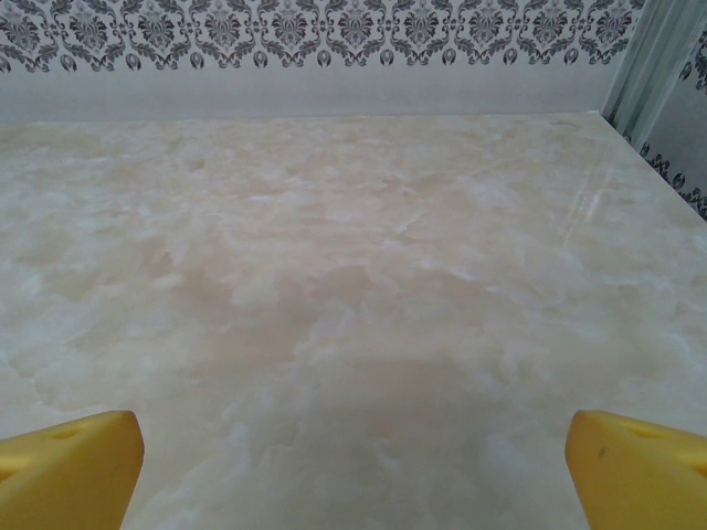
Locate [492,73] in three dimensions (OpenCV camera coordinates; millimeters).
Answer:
(138, -196, 431)

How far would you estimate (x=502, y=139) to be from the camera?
38.6 cm

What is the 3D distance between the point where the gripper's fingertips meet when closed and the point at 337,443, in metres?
0.10

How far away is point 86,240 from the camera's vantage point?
28.6 centimetres

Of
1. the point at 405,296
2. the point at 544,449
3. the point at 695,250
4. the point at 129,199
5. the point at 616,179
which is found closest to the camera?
the point at 544,449

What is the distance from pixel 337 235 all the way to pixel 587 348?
0.16 meters

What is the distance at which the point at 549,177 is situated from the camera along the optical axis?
34.2 centimetres

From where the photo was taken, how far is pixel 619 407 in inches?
7.94

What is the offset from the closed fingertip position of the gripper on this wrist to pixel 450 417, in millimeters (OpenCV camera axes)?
(43, 32, 105)

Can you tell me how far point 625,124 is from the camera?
1.443 feet

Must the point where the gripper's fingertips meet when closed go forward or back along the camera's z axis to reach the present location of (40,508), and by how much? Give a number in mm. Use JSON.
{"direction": "back", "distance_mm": 28}

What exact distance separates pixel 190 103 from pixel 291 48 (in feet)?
0.38

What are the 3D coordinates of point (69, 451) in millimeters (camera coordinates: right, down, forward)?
(-48, 31, 72)

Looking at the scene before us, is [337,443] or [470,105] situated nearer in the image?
[337,443]

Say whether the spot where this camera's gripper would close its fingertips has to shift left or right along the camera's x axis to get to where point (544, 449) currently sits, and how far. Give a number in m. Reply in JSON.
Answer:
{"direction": "right", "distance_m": 0.082}

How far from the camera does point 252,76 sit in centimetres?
42.1

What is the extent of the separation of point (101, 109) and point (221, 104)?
119 millimetres

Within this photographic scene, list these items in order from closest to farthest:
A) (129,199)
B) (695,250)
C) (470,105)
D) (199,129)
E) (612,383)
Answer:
(612,383), (695,250), (129,199), (199,129), (470,105)

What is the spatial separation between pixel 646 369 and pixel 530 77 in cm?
32.9

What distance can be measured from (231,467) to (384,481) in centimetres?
6.5

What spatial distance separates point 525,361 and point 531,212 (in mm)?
132

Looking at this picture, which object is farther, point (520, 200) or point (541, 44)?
point (541, 44)

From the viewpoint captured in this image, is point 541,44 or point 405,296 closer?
point 405,296

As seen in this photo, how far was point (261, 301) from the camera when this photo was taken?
24.8cm

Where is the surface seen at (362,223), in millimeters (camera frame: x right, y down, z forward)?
(6, -32, 300)

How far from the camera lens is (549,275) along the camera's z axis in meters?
0.26

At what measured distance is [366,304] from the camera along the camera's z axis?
24.7 centimetres
